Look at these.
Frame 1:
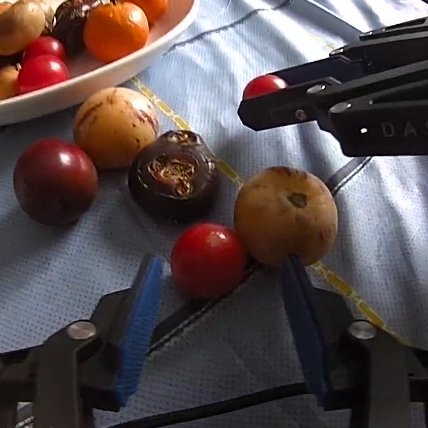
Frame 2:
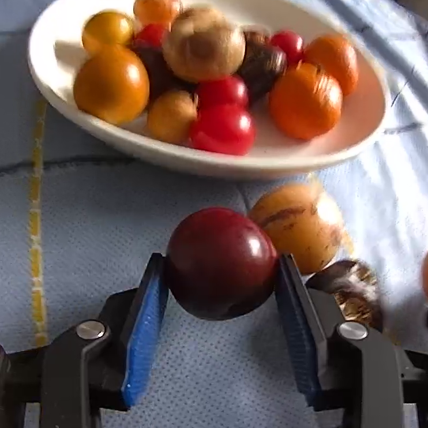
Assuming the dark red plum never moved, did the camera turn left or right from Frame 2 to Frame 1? Right
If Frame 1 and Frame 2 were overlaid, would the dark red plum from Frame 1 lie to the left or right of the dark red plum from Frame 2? Left
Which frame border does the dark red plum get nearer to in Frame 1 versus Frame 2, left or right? Left
